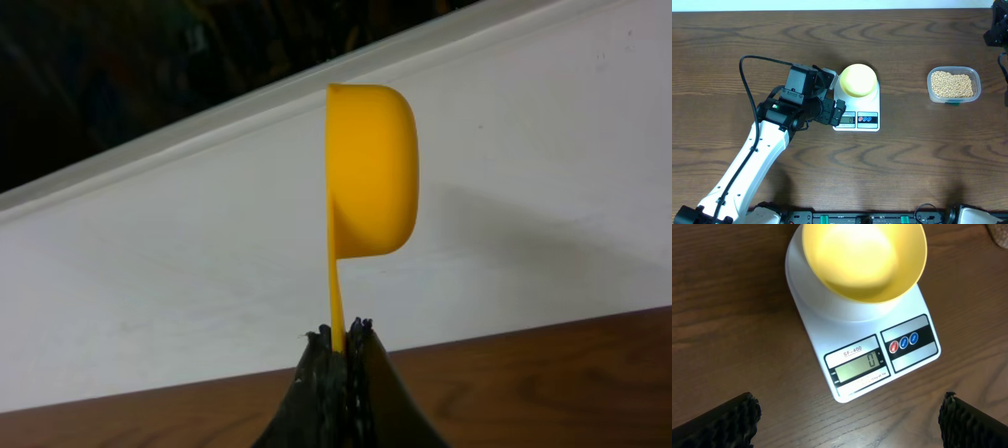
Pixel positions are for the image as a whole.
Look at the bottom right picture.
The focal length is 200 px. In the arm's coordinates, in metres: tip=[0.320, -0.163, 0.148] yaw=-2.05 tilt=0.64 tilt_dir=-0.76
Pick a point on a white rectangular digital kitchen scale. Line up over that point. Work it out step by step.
White rectangular digital kitchen scale: pixel (814, 330)
Where the gripper would land: (826, 384)
Gap right in the picture ≈ -0.015 m
Gap up in the picture ≈ 0.060 m
Picture right, in the arm's axes = (cos(yaw), sin(yaw)) = (cos(-2.05), sin(-2.05)) = (-0.461, -0.887)
Picture up, in the arm's axes = (-sin(yaw), cos(yaw)) = (0.887, -0.461)
Move = gap right · picture right + gap up · picture up = -0.015 · (-0.461, -0.887) + 0.060 · (0.887, -0.461) = (0.060, -0.014) m
Goal = tip + move = (0.320, -0.163) + (0.060, -0.014) = (0.380, -0.177) m
Distance to move = √(0.060² + (-0.014)²) = 0.062 m
Lined up already (within 0.02 m)? 0.062 ≥ 0.02, so no
